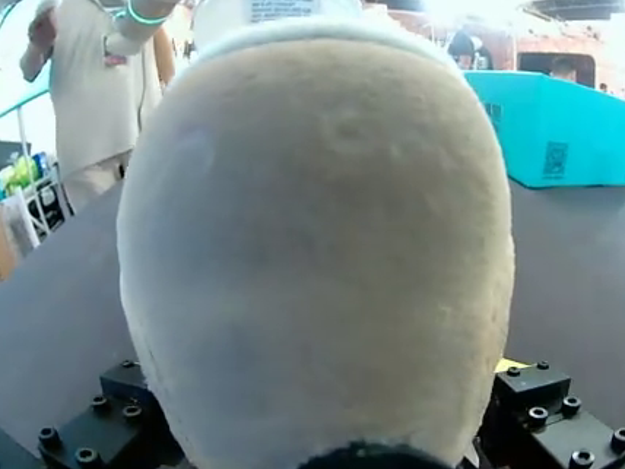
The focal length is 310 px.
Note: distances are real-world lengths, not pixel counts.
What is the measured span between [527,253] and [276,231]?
0.725 ft

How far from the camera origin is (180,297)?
4.4 cm

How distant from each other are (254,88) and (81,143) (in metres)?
0.989

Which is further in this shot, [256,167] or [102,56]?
[102,56]

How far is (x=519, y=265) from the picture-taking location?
0.582 feet

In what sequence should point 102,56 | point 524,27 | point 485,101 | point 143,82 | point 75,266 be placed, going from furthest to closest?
1. point 524,27
2. point 143,82
3. point 102,56
4. point 485,101
5. point 75,266

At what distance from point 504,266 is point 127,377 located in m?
0.092

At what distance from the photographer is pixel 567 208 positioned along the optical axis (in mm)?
247

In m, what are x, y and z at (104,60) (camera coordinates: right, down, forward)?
(-0.651, -0.530, 0.670)

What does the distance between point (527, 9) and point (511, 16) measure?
0.387m

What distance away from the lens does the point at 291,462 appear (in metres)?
0.040

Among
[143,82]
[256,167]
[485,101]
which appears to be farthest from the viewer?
[143,82]

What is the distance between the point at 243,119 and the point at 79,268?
292 mm

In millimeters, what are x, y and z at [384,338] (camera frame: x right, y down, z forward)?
(10, 14, 40)

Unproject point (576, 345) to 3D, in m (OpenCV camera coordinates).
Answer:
(0.136, 0.058, 0.108)

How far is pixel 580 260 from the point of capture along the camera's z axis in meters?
0.168

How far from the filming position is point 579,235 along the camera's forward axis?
0.647 feet

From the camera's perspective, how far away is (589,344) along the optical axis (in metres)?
0.106

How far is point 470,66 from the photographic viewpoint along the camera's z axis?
2.389 metres

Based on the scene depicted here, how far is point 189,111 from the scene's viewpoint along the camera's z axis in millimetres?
42

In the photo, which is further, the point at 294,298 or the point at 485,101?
the point at 485,101

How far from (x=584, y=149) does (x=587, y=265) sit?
0.228 meters

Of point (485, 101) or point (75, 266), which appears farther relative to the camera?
point (485, 101)
